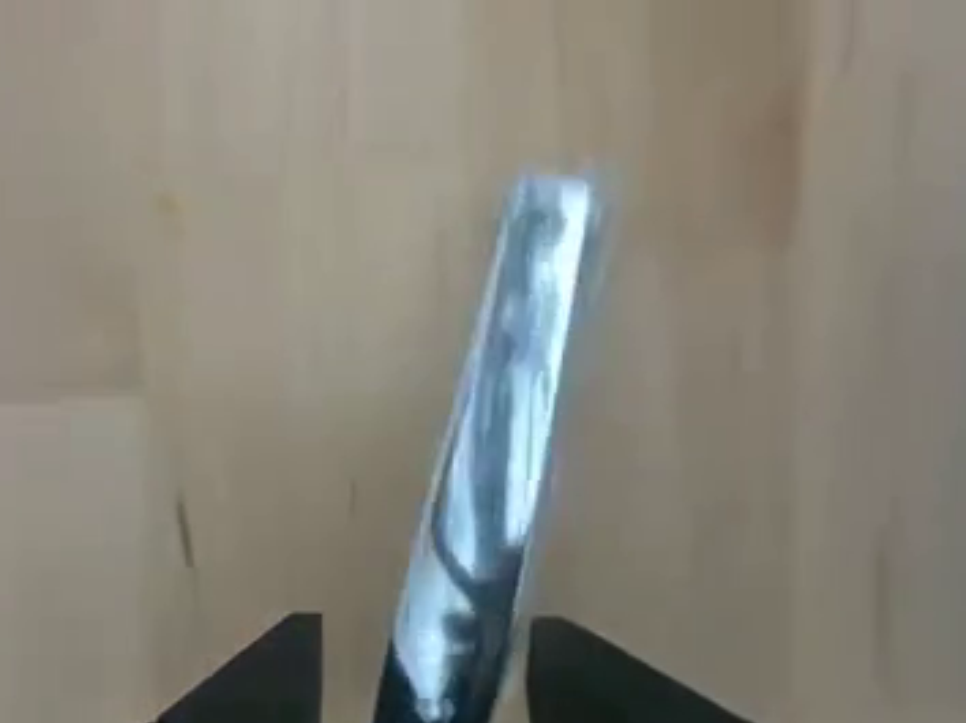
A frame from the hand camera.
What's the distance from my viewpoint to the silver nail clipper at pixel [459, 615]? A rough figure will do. 0.11 m
